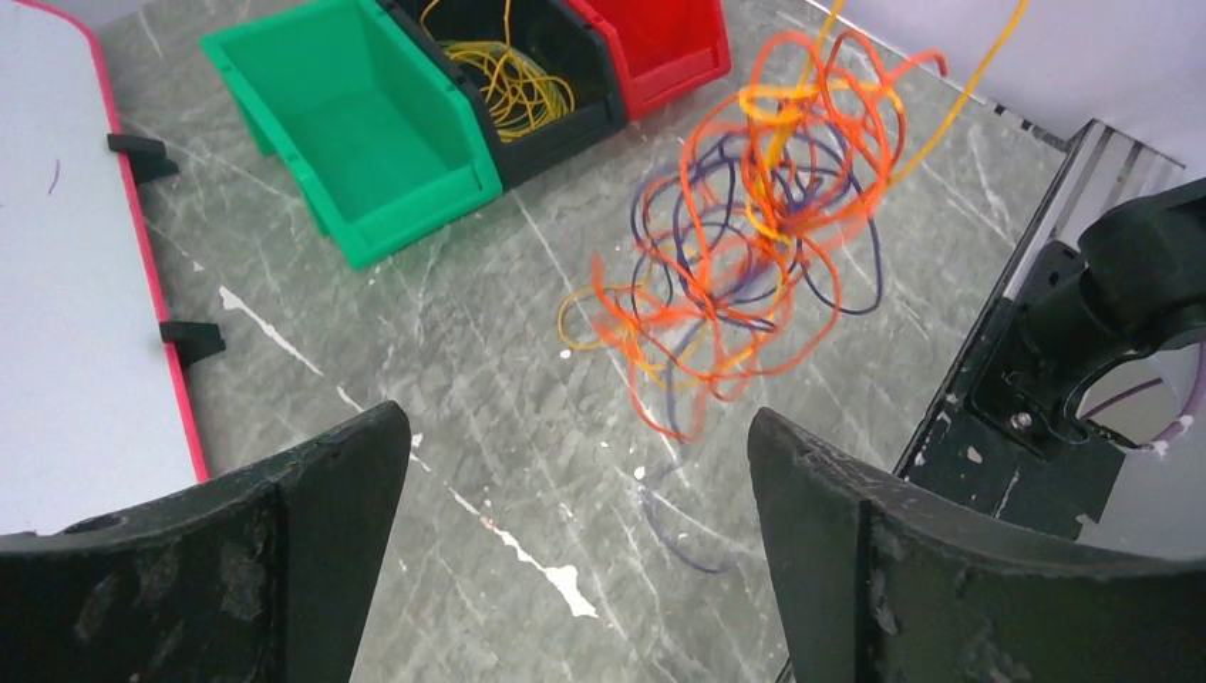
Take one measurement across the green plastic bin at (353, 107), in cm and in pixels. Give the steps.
True size ≈ 12.0 cm
Opposite edges: (280, 156), (436, 68)
Size in pixels = √((436 - 280)² + (156 - 68)²) = 179 px
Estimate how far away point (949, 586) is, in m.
0.06
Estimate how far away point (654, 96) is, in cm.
49.5
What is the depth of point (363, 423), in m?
0.13
